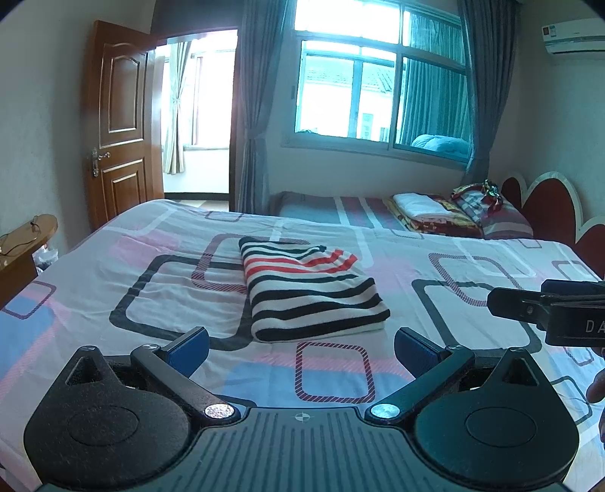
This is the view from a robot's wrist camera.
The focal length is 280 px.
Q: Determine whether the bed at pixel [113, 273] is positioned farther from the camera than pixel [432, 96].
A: No.
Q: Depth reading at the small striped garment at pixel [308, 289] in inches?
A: 18.8
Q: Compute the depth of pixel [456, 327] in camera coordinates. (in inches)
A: 19.2
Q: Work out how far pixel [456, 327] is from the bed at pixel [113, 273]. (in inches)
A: 27.7
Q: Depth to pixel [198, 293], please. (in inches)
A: 20.1
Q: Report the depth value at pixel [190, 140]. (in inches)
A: 128.7
